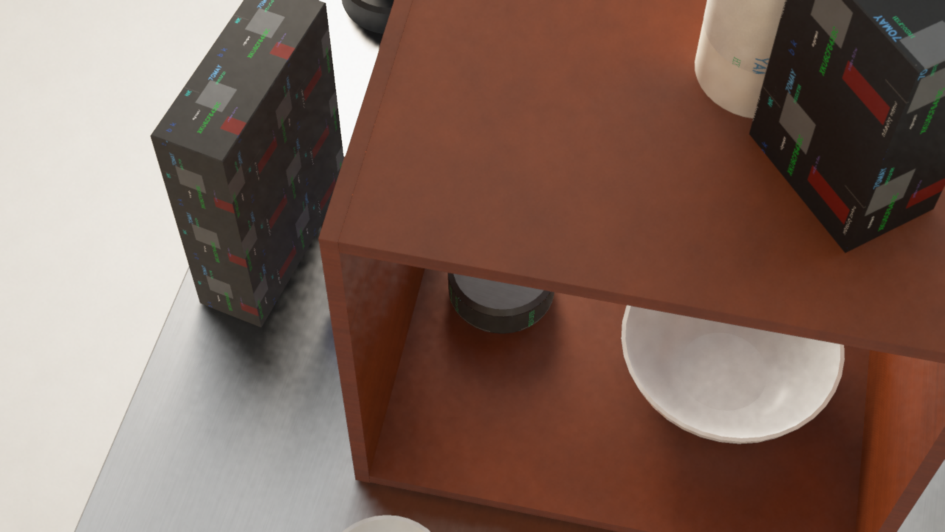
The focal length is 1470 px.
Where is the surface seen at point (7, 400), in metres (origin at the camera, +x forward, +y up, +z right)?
(1.810, -0.165, -0.572)

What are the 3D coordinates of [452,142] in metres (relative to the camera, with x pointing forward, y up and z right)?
(0.862, 0.072, -0.011)

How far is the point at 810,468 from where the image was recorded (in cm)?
110.2

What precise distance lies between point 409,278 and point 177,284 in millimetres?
851

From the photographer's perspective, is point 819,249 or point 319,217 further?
point 319,217

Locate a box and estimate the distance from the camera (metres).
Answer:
(254, 154), 1.034 metres

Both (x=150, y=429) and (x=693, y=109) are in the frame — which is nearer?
(x=693, y=109)

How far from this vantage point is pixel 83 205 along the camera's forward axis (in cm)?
196.4

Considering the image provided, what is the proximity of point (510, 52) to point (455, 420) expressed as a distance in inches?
13.17

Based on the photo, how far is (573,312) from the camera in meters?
1.17

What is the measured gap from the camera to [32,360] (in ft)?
6.04

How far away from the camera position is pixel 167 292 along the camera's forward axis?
1893 millimetres

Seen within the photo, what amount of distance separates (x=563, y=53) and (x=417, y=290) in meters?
0.33

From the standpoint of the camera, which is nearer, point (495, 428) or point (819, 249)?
point (819, 249)

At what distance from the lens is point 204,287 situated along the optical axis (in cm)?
115.9

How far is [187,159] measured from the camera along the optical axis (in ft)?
3.29

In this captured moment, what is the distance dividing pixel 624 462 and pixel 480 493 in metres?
0.11

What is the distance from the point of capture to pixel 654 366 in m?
1.13
